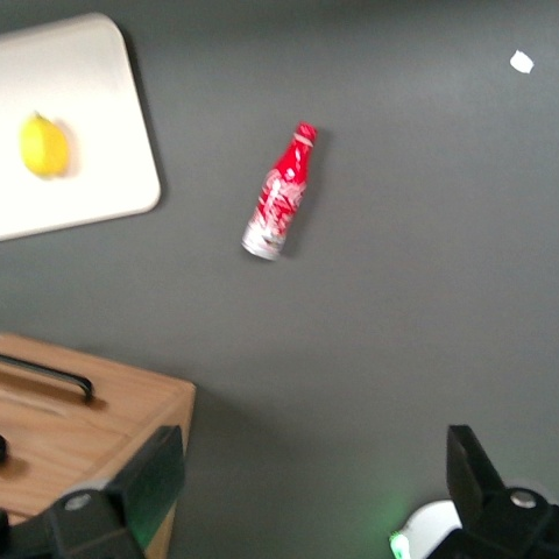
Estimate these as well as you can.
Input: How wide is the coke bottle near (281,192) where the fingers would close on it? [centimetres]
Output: That'd be about 5.3 centimetres.
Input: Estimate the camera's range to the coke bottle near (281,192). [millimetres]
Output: Around 596 millimetres.
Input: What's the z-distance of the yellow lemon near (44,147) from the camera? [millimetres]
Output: I'd estimate 619 millimetres.
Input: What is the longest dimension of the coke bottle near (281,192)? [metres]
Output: Roughly 0.193 metres.
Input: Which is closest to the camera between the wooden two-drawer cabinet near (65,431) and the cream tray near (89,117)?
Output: The wooden two-drawer cabinet is closer.
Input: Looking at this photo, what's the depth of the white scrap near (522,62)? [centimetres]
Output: The white scrap near (522,62) sits about 59.8 centimetres away.
